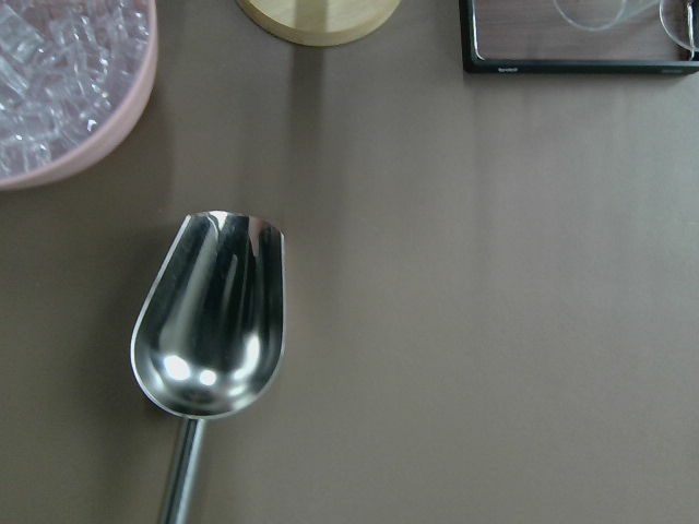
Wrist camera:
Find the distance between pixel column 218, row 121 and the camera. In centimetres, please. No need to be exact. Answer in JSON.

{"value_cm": 38}

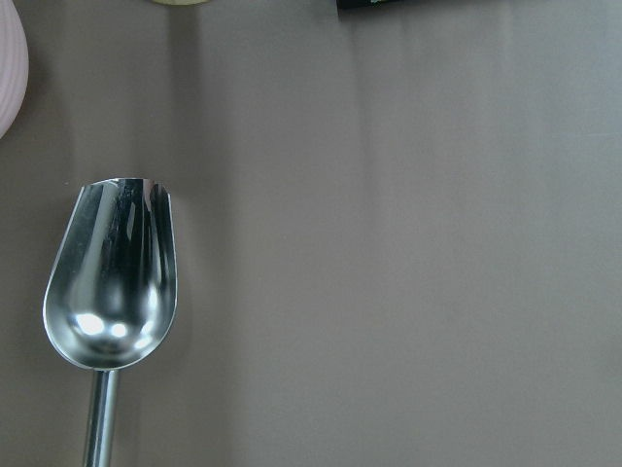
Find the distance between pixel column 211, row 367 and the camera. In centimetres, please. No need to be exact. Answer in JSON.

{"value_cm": 37}

